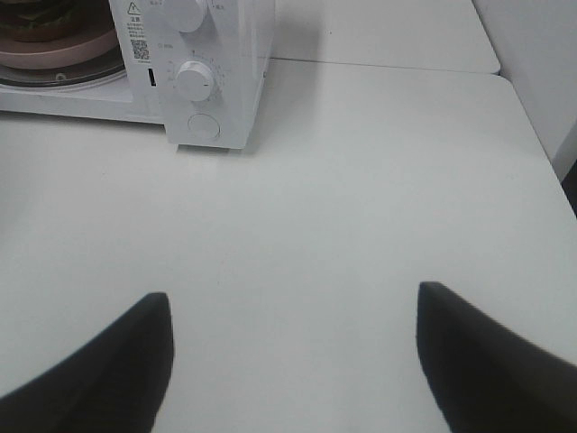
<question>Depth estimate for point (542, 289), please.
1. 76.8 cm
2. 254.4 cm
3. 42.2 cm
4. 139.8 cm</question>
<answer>3</answer>
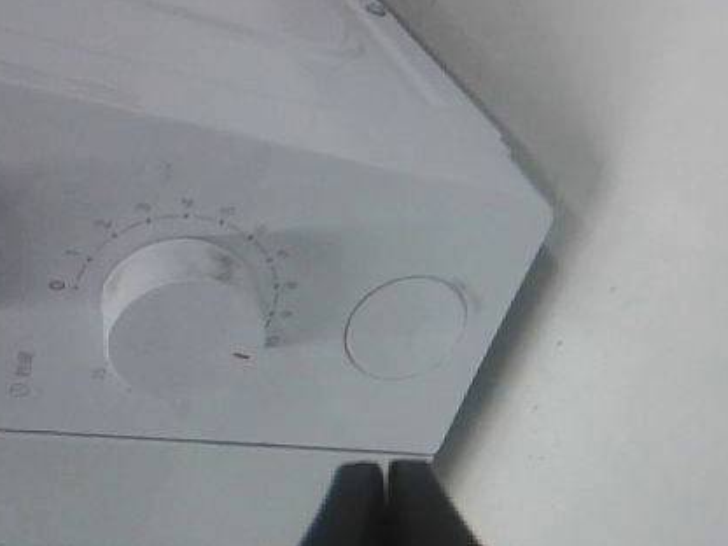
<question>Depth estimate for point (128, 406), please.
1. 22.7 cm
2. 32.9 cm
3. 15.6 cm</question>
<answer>1</answer>
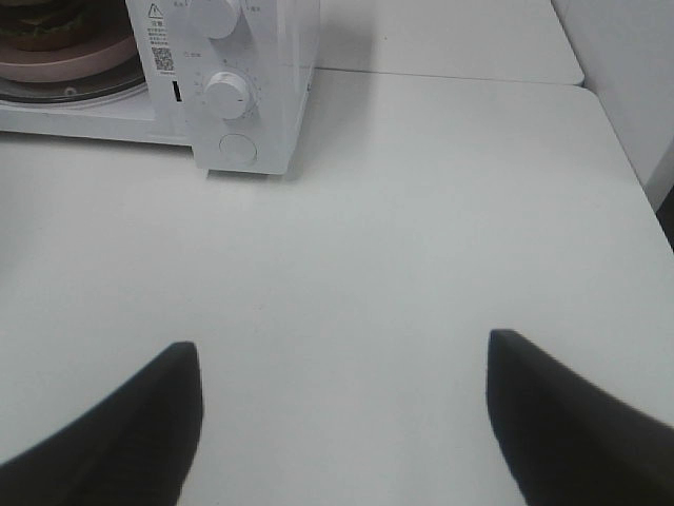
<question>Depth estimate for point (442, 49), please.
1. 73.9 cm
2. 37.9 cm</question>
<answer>1</answer>
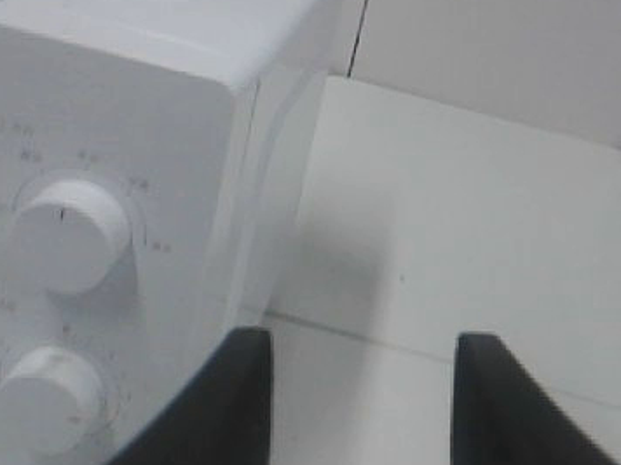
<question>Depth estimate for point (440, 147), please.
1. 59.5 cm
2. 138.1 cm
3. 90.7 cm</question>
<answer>3</answer>
